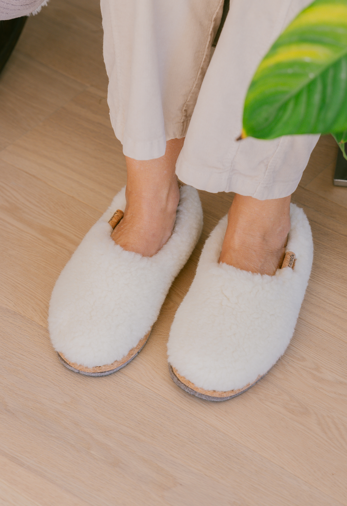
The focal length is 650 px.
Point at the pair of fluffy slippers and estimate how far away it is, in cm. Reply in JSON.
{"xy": [202, 321], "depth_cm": 62.9}
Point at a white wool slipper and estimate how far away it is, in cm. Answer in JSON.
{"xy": [237, 318], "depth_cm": 63.2}
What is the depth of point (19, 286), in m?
0.721
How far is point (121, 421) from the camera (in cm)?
61.9
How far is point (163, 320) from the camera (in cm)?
70.0
